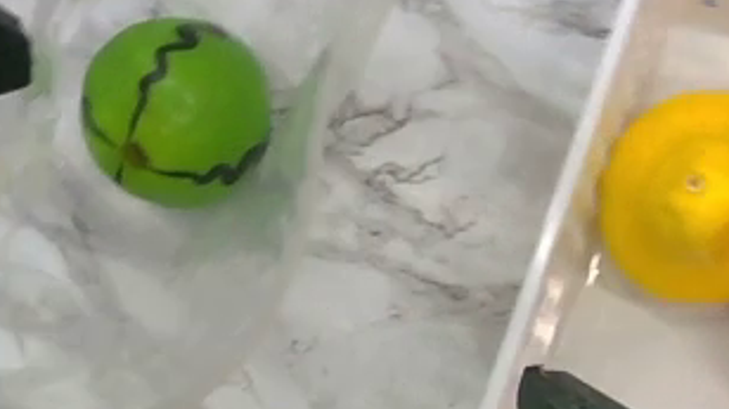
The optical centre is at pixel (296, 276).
Estimate the offset from the camera to the lemon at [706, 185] in m, expressed along x right, y down, z forward.
(0.125, -0.028, 0.281)

